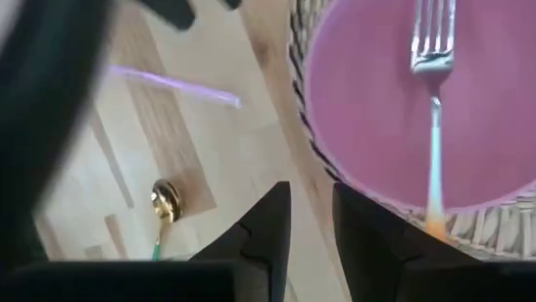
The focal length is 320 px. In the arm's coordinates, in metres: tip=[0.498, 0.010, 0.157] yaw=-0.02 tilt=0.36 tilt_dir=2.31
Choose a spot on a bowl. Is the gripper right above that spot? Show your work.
Bowl: pixel (517, 90)
Spot straight below the gripper: (337, 154)
Offset right in the image ~ 0.107 m
Offset up in the image ~ 0.040 m
Image right, in the arm's axes = (cos(yaw), sin(yaw)) = (cos(-0.02), sin(-0.02)) = (1.000, -0.020)
Image up, in the arm's axes = (-sin(yaw), cos(yaw)) = (0.020, 1.000)
Move = offset right * image right + offset up * image up = 0.107 * (1.000, -0.020) + 0.040 * (0.020, 1.000) = (0.108, 0.038) m
Target = tip + move = (0.498, 0.010) + (0.108, 0.038) = (0.606, 0.048) m
Length of the move = sqrt(0.108**2 + 0.038**2) = 0.114 m
Lined up (within 0.02 m)? 0.114 >= 0.02, so no
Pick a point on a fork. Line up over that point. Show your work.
Fork: pixel (432, 51)
Spot straight below the gripper: (337, 154)
Offset right in the image ~ 0.059 m
Offset up in the image ~ 0.066 m
Image right, in the arm's axes = (cos(yaw), sin(yaw)) = (cos(-0.02), sin(-0.02)) = (1.000, -0.020)
Image up, in the arm's axes = (-sin(yaw), cos(yaw)) = (0.020, 1.000)
Move = offset right * image right + offset up * image up = 0.059 * (1.000, -0.020) + 0.066 * (0.020, 1.000) = (0.060, 0.065) m
Target = tip + move = (0.498, 0.010) + (0.060, 0.065) = (0.558, 0.075) m
Length of the move = sqrt(0.060**2 + 0.065**2) = 0.088 m
Lined up to begin with (within 0.02 m)? 0.088 >= 0.02, so no
